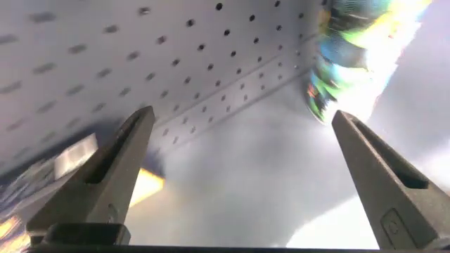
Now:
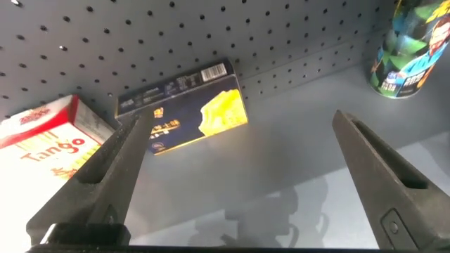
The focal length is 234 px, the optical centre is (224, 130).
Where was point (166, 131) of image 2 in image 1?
hidden
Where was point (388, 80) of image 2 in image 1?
[327, 108]
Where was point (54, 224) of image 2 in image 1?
on the gripper
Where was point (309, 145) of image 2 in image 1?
[242, 210]
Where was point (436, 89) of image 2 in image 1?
[384, 106]
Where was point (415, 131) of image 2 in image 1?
hidden
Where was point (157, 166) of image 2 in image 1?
out of view
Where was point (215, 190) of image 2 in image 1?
out of view
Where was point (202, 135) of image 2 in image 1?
hidden
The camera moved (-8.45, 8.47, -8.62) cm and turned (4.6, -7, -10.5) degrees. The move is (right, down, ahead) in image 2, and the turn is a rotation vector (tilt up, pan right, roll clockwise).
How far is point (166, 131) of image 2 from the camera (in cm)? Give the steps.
In image 1: hidden, so can't triangulate
Depth by eye ≈ 33.0 cm
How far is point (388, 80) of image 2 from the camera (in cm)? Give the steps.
In image 1: (327, 108)
Lens distortion: small
Corrected for the turn = (327, 108) rotated by (-4.6, 7, 10.5) degrees = (364, 149)
Shift in y = 149 - 80 = 69 px
Pixels from centre = 149 - 130 = 19 px
Depth = (focal length · move down - pixels from centre · move ahead) / shift = (234 · 8.47 - 19 · (-8.62)) / 69 = (1981.98 - (-163.78)) / 69 = 2145.76 / 69 = 31.1 cm
